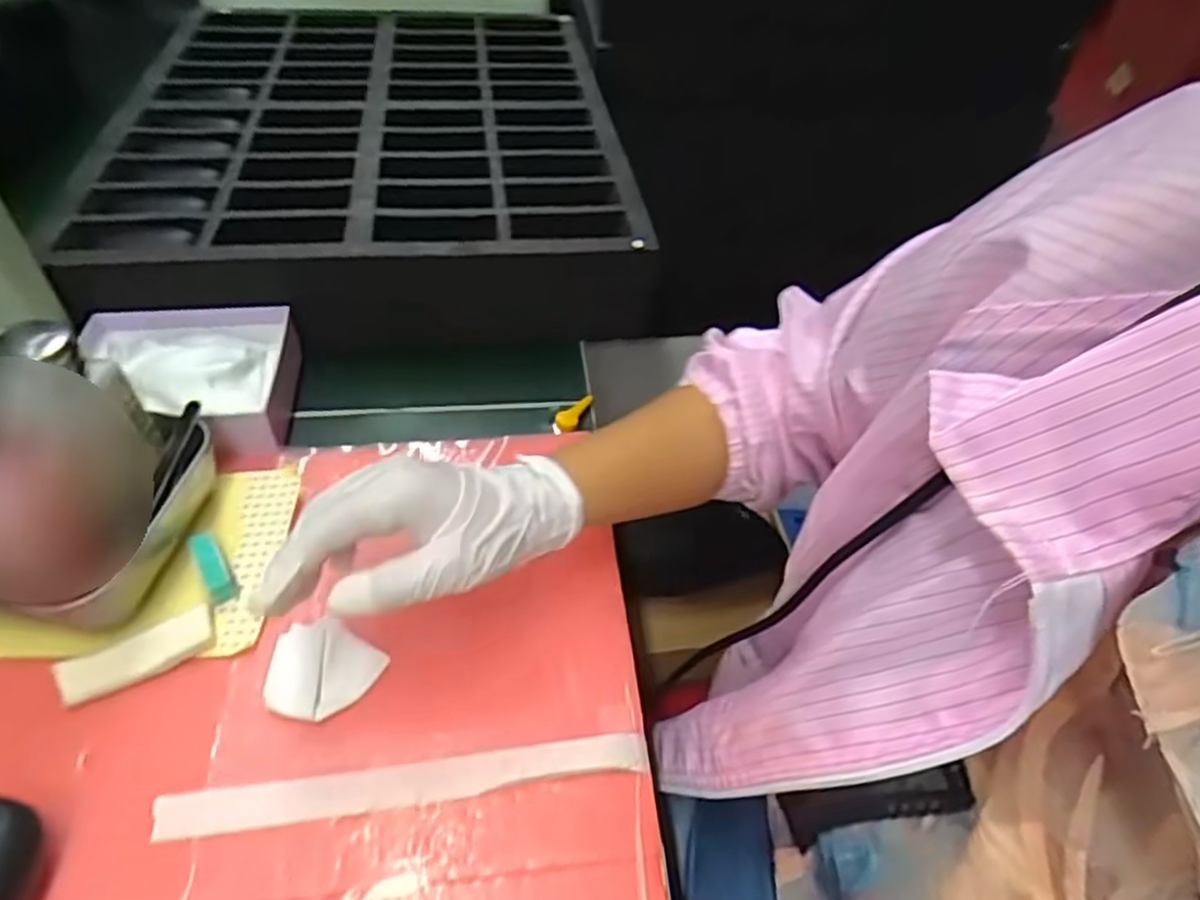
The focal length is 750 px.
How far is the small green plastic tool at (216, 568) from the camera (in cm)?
40.5
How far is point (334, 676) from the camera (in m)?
0.37
